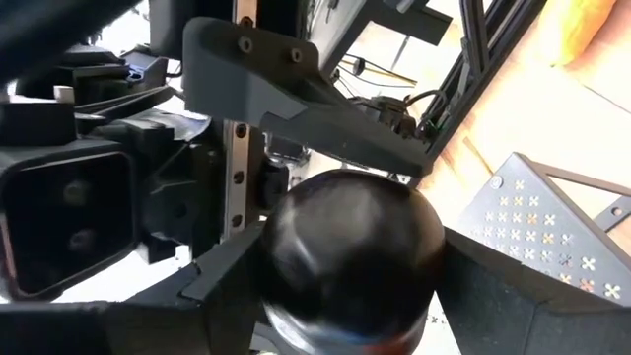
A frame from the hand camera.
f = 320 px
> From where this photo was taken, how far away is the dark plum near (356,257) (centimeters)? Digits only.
7.9
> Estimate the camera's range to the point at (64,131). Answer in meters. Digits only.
0.104
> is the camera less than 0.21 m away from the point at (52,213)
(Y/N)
Y
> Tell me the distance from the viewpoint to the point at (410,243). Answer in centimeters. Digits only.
8.2
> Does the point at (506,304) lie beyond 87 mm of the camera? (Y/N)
N
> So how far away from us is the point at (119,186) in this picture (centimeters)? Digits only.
12.0
